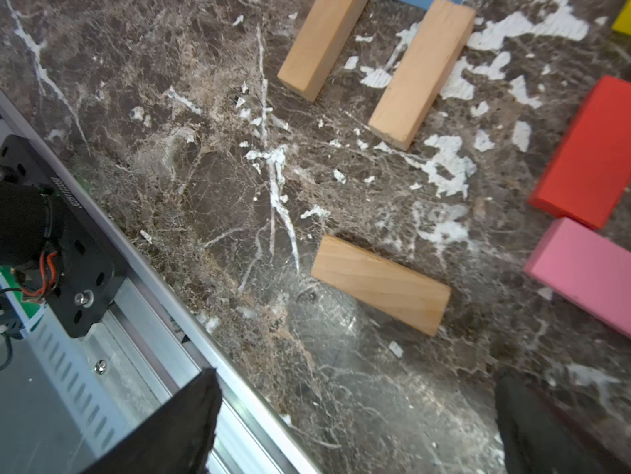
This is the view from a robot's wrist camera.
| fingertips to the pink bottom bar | 0.11 m to the right, 0.01 m up, 0.03 m forward |
